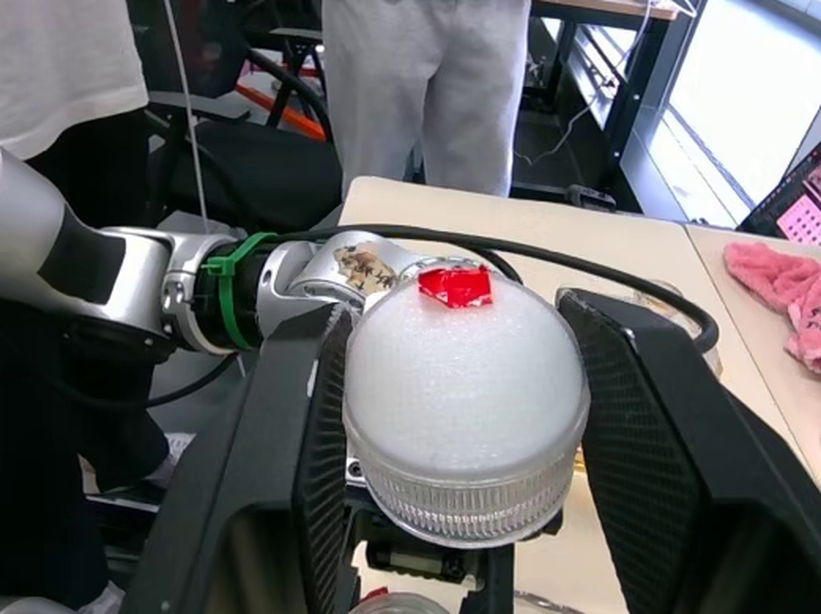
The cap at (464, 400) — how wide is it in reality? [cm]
around 3.3 centimetres

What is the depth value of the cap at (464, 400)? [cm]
around 8.2 centimetres

